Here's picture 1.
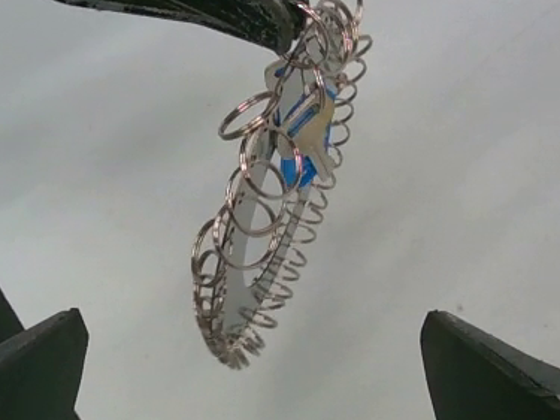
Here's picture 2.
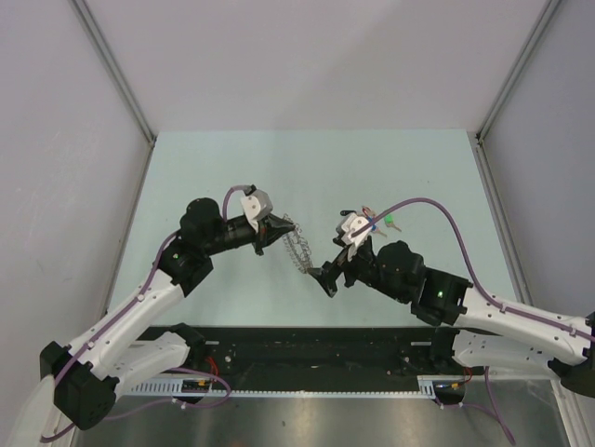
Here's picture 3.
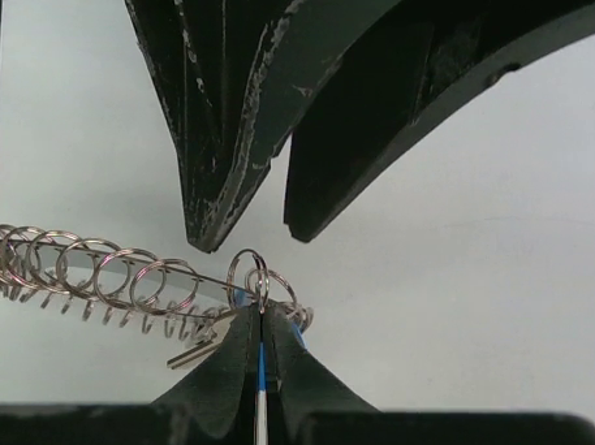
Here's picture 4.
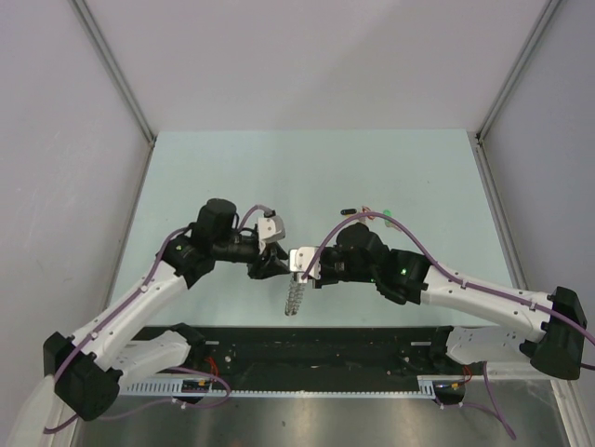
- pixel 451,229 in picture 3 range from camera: 47.1cm
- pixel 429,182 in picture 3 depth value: 46.8cm
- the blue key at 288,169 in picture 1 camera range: 19.5cm
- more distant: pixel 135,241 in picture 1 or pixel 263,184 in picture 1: Pixel 135,241 in picture 1
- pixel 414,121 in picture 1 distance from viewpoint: 48.2cm
